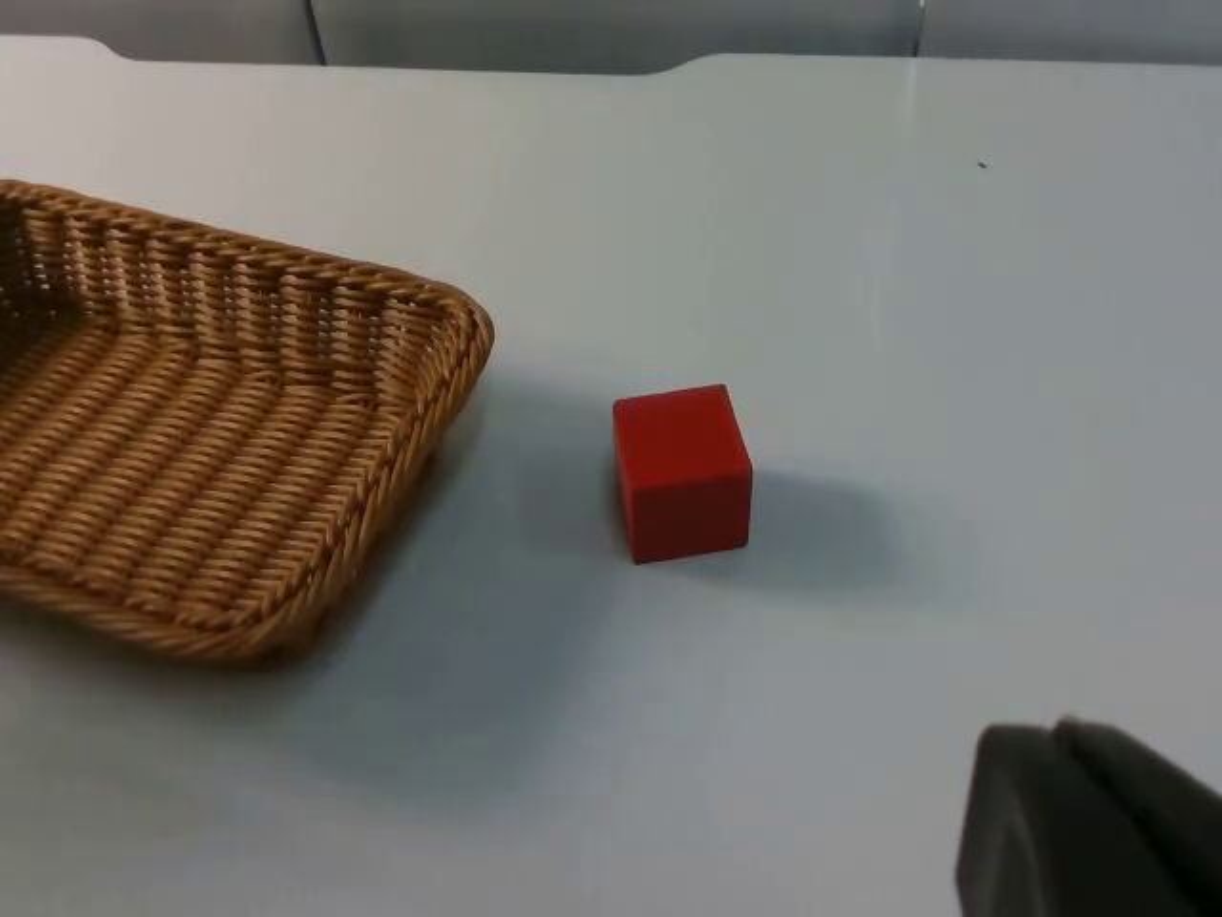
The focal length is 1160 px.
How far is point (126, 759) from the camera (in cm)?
44.2
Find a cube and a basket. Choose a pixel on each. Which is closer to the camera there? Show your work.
Cube: at (680, 449), depth ~ 46.8 cm
Basket: at (226, 405), depth ~ 54.6 cm
Compare the depths: 46.8 < 54.6
Answer: cube
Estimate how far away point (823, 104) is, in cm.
73.0
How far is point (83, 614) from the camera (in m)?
0.41
